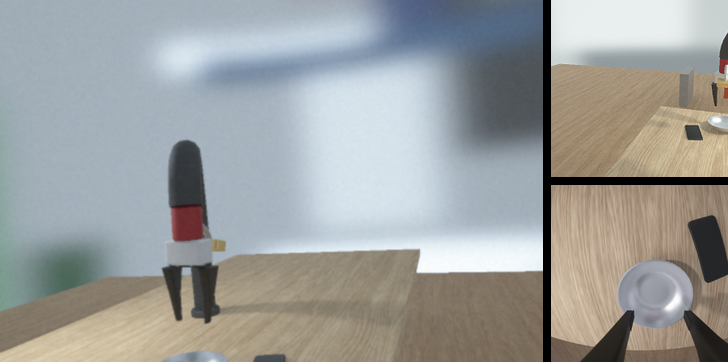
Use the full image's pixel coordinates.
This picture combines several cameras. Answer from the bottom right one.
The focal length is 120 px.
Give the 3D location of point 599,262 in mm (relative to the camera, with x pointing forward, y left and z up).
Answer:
(262, 92, 26)

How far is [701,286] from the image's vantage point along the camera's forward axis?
0.812ft

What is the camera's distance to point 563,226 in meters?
0.251

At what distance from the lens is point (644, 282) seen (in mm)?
257

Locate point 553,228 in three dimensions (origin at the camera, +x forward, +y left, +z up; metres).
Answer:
(0.256, 0.242, 0.122)

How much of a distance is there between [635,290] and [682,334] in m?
0.183

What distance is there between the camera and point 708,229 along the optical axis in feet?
0.680

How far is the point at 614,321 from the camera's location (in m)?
0.299

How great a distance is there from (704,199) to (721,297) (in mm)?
239

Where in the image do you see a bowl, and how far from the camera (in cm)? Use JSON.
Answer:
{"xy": [655, 293], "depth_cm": 26.0}

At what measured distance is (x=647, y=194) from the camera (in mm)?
213

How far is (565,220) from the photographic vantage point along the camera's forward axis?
0.808 feet

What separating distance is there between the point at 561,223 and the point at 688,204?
1.019ft

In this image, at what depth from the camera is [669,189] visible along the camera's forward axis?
0.204 meters

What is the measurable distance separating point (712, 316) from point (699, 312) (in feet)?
0.153

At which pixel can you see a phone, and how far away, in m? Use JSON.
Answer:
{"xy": [709, 247], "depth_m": 0.216}
